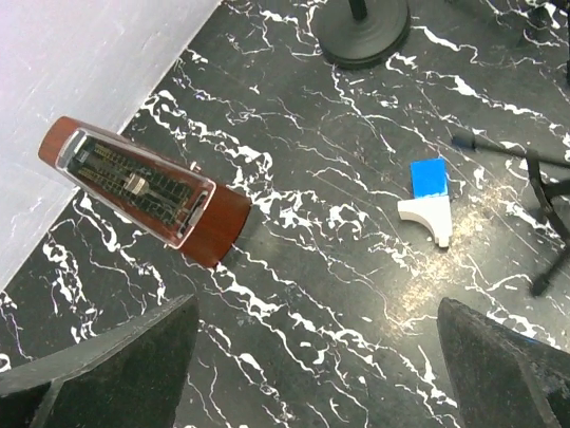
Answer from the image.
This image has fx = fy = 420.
If this image were spun half a turn, would the gripper appear left of the brown wooden metronome? -> yes
Seen from the wrist camera, should the robot steer its gripper right or left to retreat from the brown wooden metronome? -> right
